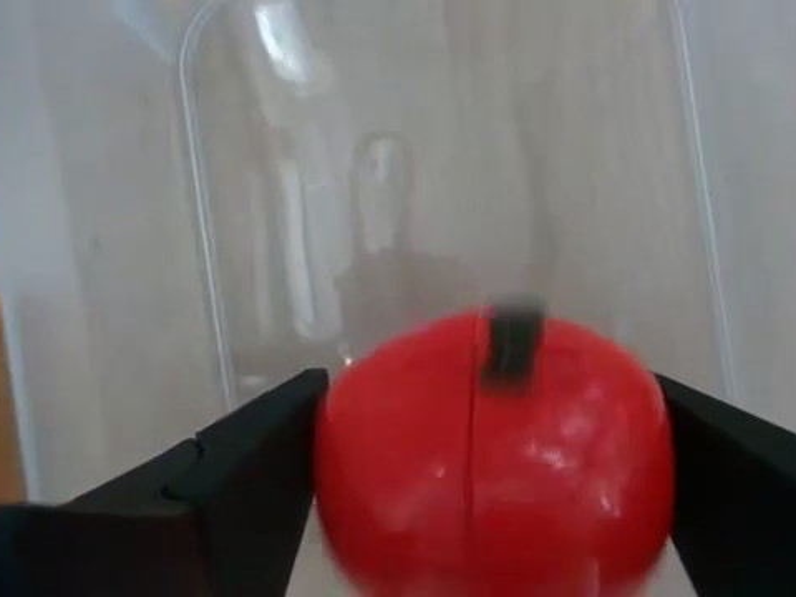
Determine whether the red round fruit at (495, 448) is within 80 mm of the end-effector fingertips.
Yes.
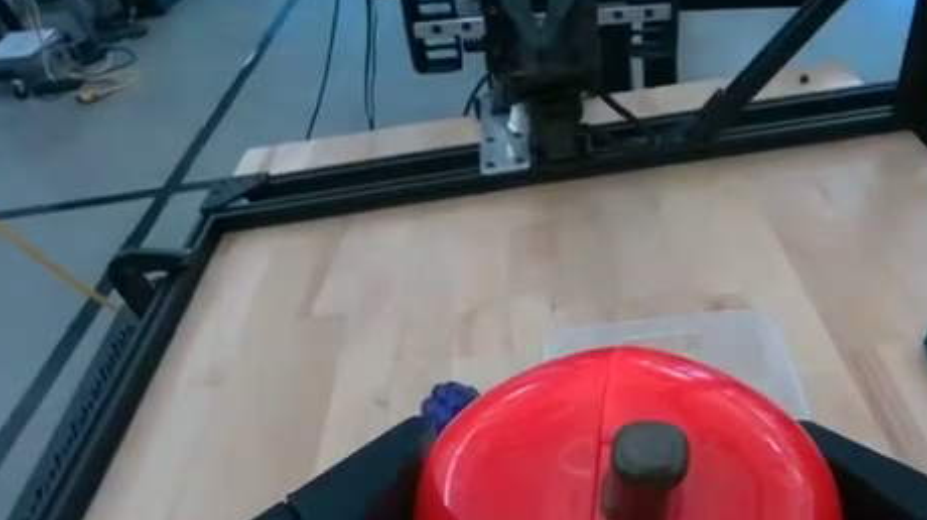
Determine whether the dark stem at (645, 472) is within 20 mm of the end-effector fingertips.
No.
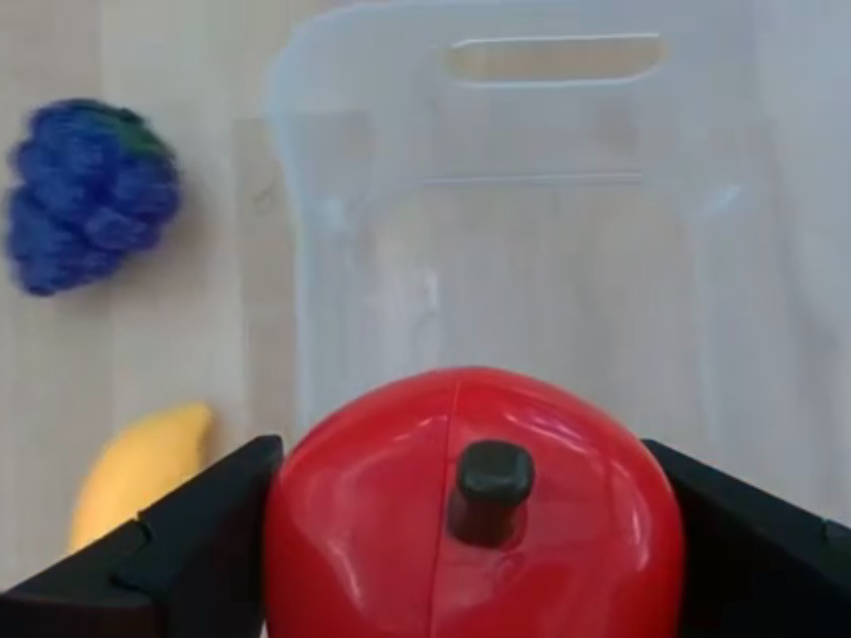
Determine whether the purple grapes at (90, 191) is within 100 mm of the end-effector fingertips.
No.
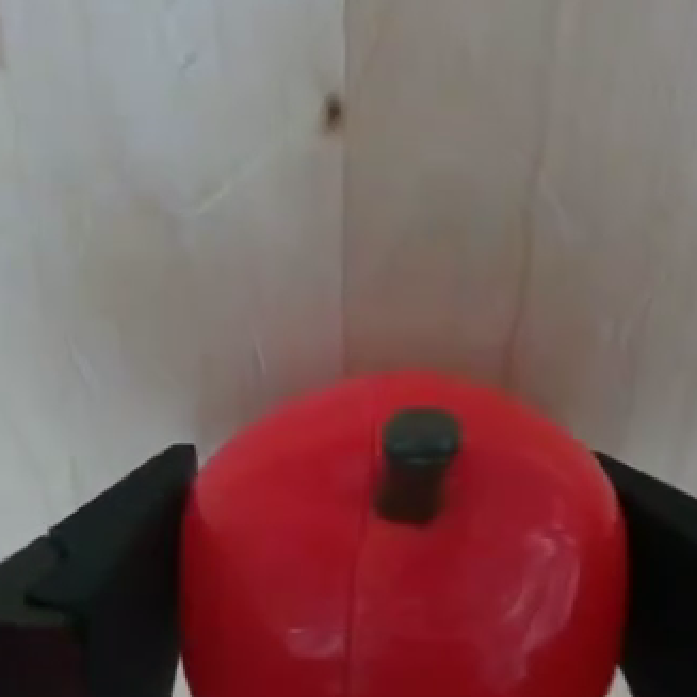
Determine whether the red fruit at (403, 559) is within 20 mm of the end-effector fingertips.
No.
